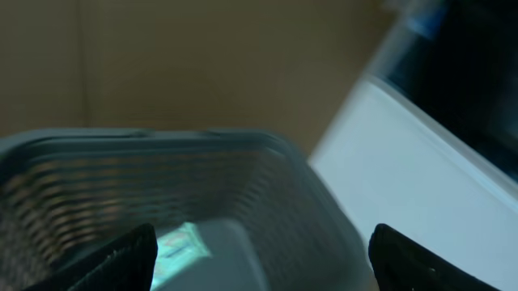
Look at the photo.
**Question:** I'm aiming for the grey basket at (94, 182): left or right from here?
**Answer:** Left!

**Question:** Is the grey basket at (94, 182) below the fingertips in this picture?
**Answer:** No.

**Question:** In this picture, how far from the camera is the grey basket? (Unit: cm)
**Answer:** I'd estimate 37.9 cm.

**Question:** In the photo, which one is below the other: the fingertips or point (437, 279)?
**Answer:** Point (437, 279) appears below the fingertips in the photo.

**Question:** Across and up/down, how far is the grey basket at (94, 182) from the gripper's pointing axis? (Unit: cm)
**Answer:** Go 24.2 cm to the left and 14.3 cm down.

